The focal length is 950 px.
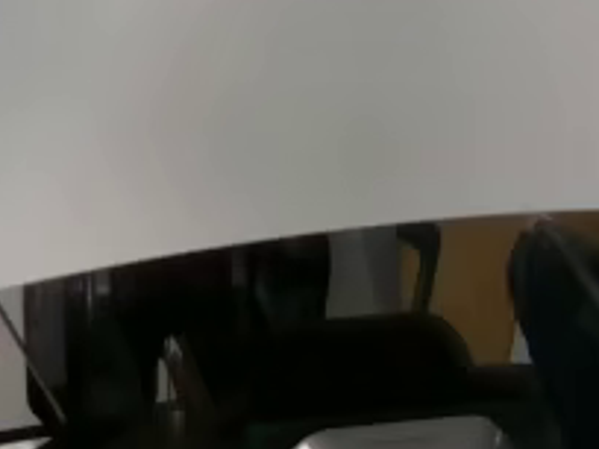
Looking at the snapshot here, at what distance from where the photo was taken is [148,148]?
0.378 meters

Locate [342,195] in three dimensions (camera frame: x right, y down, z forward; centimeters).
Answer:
(1.6, -1.2, 42.2)

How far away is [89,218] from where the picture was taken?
38.3 cm

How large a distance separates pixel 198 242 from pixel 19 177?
8.3 centimetres

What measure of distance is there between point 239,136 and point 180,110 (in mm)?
28

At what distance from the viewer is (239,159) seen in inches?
15.54

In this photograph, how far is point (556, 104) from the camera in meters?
0.437

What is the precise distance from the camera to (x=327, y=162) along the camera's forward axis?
410mm

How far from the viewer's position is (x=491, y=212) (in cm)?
45.3

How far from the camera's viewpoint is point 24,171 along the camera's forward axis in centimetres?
36.4

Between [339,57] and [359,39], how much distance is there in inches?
0.39

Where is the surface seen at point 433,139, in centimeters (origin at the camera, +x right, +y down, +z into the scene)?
(5.3, -3.5, 42.3)

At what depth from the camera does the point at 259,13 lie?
1.209 ft

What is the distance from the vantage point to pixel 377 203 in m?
0.431

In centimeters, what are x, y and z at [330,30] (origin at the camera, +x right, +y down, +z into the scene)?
(1.0, -7.4, 38.2)
